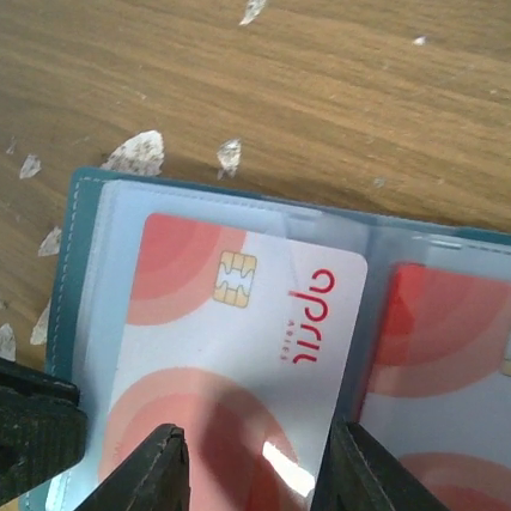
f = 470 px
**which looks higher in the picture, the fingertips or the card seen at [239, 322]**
The card seen at [239, 322].

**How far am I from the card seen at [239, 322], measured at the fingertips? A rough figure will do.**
3cm.

